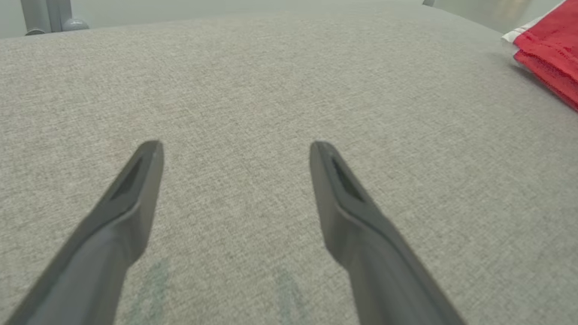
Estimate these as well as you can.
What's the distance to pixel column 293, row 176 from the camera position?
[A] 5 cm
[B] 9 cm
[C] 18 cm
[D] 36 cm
C
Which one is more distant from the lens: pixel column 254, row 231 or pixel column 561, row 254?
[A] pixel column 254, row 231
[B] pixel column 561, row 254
B
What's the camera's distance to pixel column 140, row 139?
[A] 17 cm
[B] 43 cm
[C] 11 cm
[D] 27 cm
A
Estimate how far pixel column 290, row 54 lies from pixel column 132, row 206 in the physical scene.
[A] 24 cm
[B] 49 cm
A
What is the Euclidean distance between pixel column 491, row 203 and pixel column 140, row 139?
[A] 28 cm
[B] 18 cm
B
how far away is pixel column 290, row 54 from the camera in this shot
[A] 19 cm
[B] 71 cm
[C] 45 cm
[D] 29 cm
D
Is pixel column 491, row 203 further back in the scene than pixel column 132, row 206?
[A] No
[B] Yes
B
